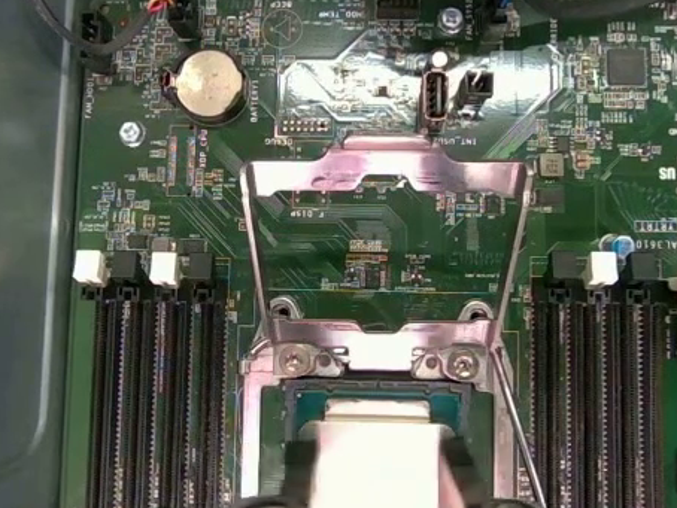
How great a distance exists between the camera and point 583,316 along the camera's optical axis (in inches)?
6.48

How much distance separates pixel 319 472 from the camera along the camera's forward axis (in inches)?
6.31

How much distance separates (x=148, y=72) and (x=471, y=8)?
9.9 centimetres

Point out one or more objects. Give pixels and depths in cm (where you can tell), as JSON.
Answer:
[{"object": "green motherboard", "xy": [582, 203], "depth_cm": 17.0}, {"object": "pale silver-beige flat square cpu", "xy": [378, 456], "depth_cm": 15.8}, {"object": "cpu cover", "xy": [380, 160]}]

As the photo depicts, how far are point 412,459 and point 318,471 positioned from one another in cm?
2.5

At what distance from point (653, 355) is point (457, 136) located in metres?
0.08

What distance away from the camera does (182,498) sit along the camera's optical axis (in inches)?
6.68

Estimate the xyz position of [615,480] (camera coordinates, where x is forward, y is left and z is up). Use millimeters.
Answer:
(164, -76, -62)

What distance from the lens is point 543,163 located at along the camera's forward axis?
0.558 ft

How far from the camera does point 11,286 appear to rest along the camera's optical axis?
0.15 m

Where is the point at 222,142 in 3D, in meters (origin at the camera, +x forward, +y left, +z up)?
(0.175, 0.034, 0.033)

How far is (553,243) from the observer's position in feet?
0.56

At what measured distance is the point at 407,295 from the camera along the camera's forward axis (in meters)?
0.17

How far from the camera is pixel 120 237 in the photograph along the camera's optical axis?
17.5cm

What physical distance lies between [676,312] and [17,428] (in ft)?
0.57
